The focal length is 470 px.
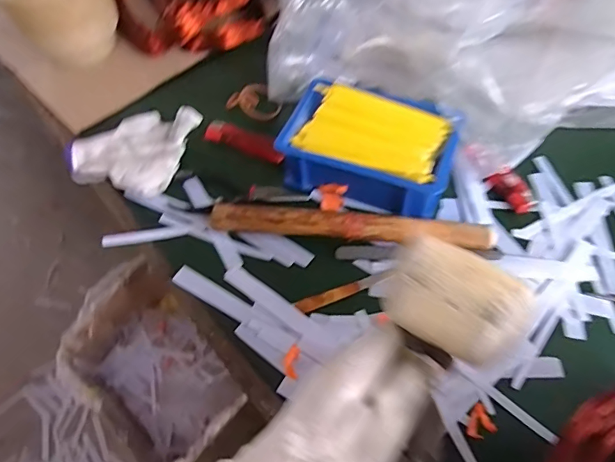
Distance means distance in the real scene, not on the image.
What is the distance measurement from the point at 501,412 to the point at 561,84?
30.9cm

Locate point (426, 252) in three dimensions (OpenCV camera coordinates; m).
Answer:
(0.059, 0.011, 0.233)

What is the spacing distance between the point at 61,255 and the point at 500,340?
143.4 cm

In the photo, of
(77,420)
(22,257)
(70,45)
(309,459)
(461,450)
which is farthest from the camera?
(22,257)

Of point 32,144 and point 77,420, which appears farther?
point 32,144

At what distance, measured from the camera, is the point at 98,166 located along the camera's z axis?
0.44 metres

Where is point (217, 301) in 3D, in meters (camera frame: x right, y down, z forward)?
(-0.072, 0.056, 0.373)

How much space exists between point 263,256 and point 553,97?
1.026ft

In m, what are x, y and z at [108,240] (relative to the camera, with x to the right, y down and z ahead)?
(-0.171, 0.008, 0.402)

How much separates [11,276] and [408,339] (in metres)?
1.66

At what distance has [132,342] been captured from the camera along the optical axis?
1.02m

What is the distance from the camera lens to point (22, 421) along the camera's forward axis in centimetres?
111.6

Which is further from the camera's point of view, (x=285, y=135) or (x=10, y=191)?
(x=10, y=191)

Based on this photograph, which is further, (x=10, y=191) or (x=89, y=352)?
(x=10, y=191)

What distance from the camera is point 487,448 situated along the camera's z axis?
0.32m

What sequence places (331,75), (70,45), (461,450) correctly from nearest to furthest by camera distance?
(461,450) → (331,75) → (70,45)

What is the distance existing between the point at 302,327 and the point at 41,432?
1.04 meters

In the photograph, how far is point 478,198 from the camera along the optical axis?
1.377 ft

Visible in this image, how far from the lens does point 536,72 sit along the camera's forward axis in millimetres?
446

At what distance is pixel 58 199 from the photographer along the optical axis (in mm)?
1500

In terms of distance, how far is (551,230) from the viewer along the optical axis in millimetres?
402

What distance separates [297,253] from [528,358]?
0.645 ft

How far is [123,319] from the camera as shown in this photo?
1.04 metres
